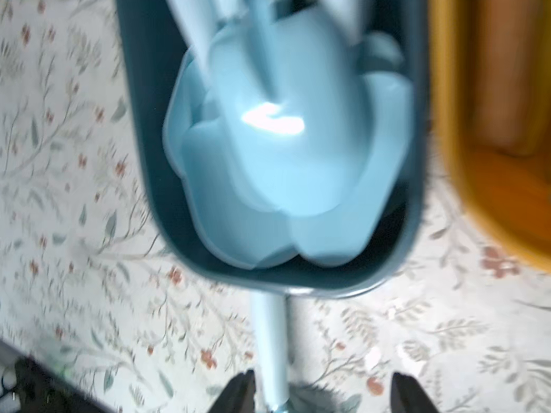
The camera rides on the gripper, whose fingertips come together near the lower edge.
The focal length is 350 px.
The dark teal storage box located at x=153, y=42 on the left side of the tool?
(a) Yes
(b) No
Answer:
(a)
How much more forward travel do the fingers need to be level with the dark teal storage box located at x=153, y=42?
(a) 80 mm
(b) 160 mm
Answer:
(b)
